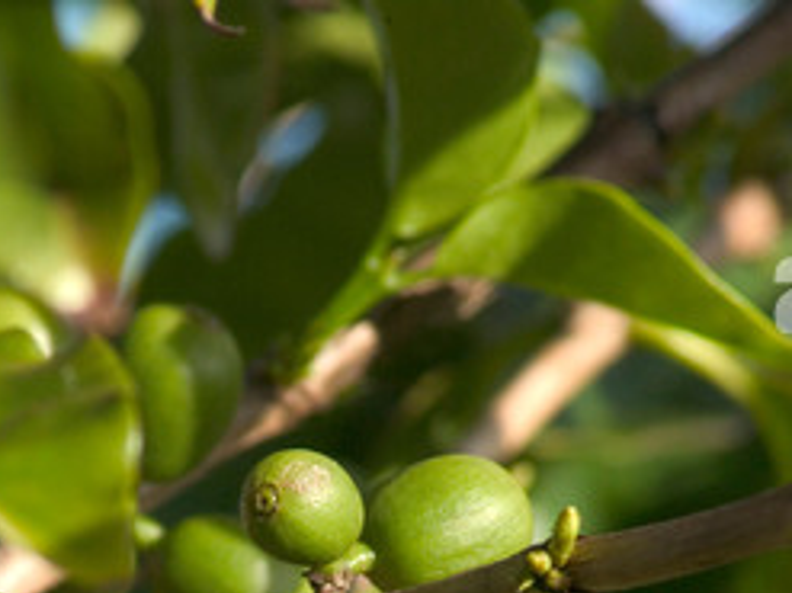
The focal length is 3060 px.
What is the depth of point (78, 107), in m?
0.314
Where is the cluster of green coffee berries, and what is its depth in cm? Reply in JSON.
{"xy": [322, 552], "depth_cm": 24.0}
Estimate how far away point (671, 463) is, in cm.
36.1
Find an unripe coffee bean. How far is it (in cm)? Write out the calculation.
Position in the image: (181, 386)
Edges: (181, 306), (184, 472)
Span in the image = √((184 − 181)² + (472 − 306)²) = 166 px
Actual span ≈ 1.4 cm
Depth = focal length × actual span / span in the image = 3060 × 1.4 / 166 = 25.8 cm
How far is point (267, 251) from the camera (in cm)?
33.9
